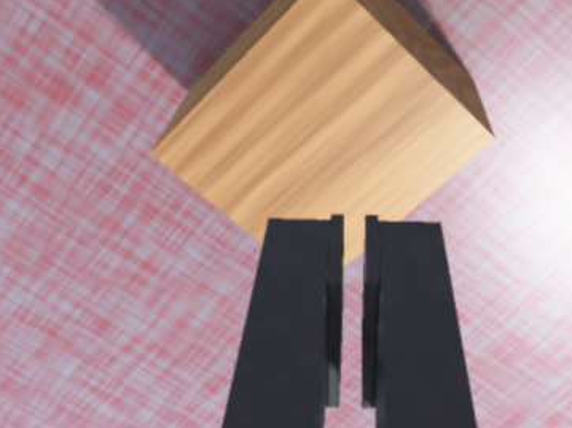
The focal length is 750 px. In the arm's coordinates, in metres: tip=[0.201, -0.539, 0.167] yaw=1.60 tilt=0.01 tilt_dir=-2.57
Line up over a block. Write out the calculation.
Block: at (327, 110)
Spot straight below the gripper: (359, 91)
Offset right in the picture ≈ -0.006 m
Offset up in the picture ≈ -0.004 m
Picture right, in the arm's axes = (cos(yaw), sin(yaw)) = (cos(1.60), sin(1.60)) = (-0.029, 1.000)
Picture up, in the arm's axes = (-sin(yaw), cos(yaw)) = (-1.000, -0.029)
Move = offset right × picture right + offset up × picture up = -0.006 × (-0.029, 1.000) + (-0.004) × (-1.000, -0.029) = (0.004, -0.006) m
New position = tip + move = (0.201, -0.539) + (0.004, -0.006) = (0.205, -0.545) m
Length of the move = √(0.004² + (-0.006)²) = 0.007 m
Lined up before the move (within 0.02 m)? 0.007 < 0.02, so yes
